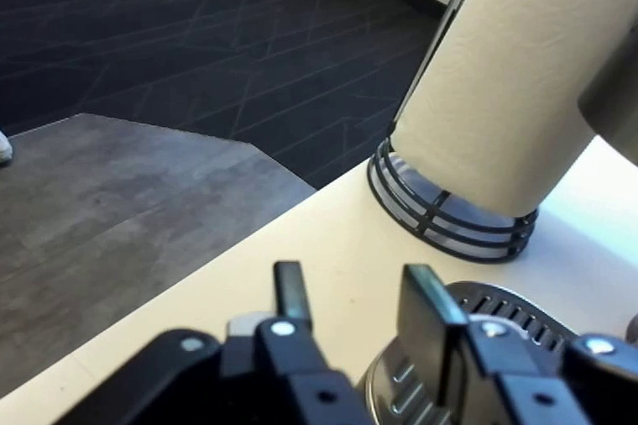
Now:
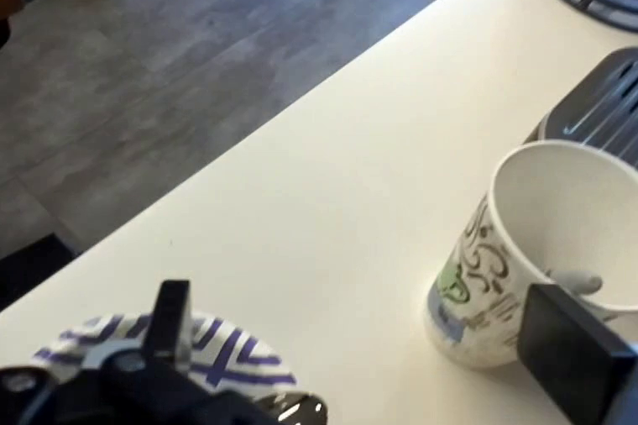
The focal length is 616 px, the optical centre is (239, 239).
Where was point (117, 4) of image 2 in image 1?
[0, 178]
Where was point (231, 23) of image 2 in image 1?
[117, 203]
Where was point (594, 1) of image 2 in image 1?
[429, 228]
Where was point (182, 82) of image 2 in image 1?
[60, 260]
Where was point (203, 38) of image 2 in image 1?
[87, 216]
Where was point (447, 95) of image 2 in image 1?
hidden
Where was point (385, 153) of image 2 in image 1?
hidden
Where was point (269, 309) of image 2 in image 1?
out of view
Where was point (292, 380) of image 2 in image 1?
out of view
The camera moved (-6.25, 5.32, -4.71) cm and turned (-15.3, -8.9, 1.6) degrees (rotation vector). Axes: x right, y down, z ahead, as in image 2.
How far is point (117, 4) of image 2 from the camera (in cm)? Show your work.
Match in image 1: (0, 178)
Lens distortion: small
With the camera's turn undone = (0, 178) rotated by (15.3, 8.9, -1.6) degrees = (90, 16)
Parallax in x = 90 - 117 = -27 px
Pixels from centre = 90 - 239 = -149 px
Depth = (focal length · move right - pixels from centre · move ahead) / parallax = (616 · (-6.25) - (-149) · (-4.71)) / (-27) = (-3850 - 701.79) / (-27) = -4551.79 / (-27) = 168.6 cm
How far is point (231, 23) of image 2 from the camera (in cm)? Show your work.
Match in image 1: (117, 203)
Lens distortion: small
With the camera's turn undone = (117, 203) rotated by (15.3, 8.9, -1.6) degrees = (208, 36)
Parallax in x = 208 - 231 = -23 px
Pixels from centre = 208 - 239 = -31 px
Depth = (focal length · move right - pixels from centre · move ahead) / parallax = (616 · (-6.25) - (-31) · (-4.71)) / (-23) = (-3850 - 146.01) / (-23) = -3996.01 / (-23) = 173.7 cm
